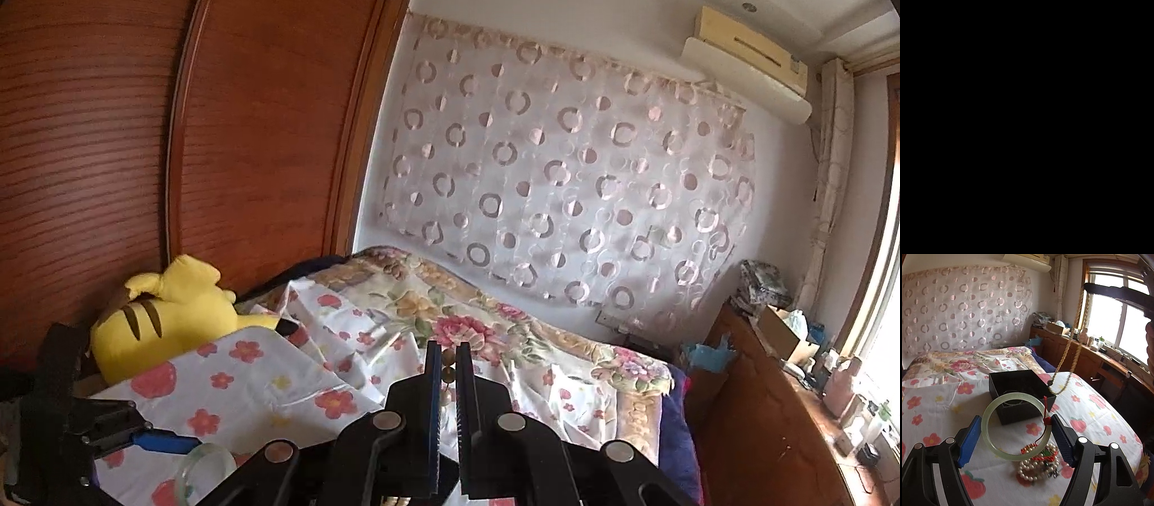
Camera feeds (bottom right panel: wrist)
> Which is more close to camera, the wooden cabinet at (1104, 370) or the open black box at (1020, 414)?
The open black box.
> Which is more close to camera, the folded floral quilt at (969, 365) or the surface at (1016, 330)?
The folded floral quilt at (969, 365).
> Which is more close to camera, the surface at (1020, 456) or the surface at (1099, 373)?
The surface at (1020, 456).
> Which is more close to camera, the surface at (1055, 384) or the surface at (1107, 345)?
The surface at (1055, 384).
